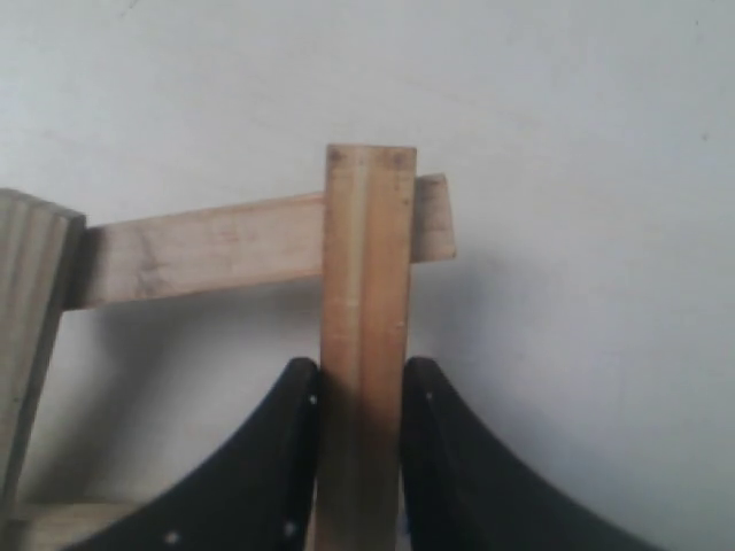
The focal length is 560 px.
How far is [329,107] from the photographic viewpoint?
0.560 ft

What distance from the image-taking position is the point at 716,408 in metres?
0.167

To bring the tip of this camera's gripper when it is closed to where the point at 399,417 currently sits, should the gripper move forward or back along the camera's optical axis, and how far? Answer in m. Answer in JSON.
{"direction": "back", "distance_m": 0.030}

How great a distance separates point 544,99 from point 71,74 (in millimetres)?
142

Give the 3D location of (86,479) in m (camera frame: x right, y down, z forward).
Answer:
(-0.075, 0.061, 0.153)

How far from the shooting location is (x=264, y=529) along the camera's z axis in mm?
61

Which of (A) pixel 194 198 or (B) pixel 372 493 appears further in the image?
(A) pixel 194 198

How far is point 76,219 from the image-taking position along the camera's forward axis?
0.372ft

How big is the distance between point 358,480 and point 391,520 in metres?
0.043

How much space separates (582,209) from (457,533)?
130mm

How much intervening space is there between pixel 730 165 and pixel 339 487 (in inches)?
6.57

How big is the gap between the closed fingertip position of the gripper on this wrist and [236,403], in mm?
55

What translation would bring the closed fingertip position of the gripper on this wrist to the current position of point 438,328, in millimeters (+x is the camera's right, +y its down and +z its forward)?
(21, -10, 44)

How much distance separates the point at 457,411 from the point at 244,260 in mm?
50

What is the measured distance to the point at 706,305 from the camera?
17.1 cm

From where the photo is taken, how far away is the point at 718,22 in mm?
183

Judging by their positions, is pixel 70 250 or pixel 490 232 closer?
pixel 70 250

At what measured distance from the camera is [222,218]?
112 millimetres

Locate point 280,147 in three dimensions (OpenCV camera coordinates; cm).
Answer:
(-2.5, -3.1, 16.9)

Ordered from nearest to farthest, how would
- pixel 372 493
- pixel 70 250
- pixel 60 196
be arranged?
pixel 372 493 → pixel 70 250 → pixel 60 196

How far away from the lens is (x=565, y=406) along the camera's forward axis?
165 mm

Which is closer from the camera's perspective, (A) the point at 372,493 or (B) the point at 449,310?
(A) the point at 372,493

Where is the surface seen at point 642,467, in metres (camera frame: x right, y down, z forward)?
(0.079, 0.062, 0.164)

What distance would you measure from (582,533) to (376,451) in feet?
0.115

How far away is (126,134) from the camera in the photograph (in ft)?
0.546

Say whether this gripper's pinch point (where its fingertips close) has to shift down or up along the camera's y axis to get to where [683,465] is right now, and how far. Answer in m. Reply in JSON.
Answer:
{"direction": "down", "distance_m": 0.030}

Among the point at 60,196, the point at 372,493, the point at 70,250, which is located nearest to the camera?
the point at 372,493
